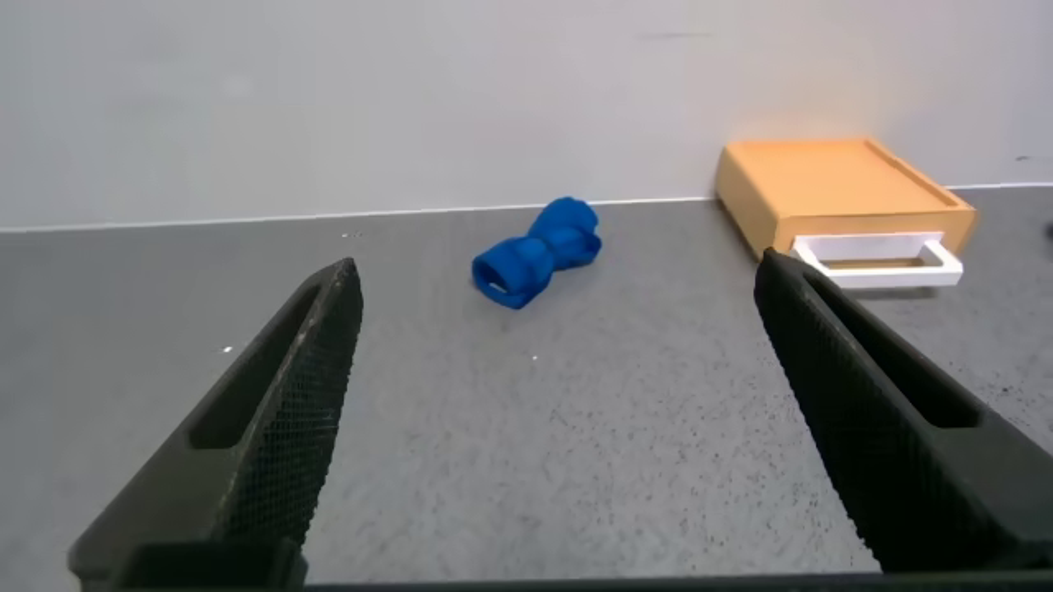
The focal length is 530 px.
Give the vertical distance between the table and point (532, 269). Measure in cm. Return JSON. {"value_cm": 3}
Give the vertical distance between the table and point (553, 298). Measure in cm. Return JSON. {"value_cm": 0}
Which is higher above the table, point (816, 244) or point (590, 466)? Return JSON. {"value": "point (816, 244)"}
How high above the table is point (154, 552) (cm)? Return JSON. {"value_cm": 29}
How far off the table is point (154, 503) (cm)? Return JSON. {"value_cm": 29}
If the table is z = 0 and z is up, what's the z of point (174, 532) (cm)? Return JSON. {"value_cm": 29}
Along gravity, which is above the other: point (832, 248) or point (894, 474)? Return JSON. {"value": "point (894, 474)"}
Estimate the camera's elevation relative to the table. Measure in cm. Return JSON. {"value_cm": 35}
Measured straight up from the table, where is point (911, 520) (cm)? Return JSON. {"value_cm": 27}
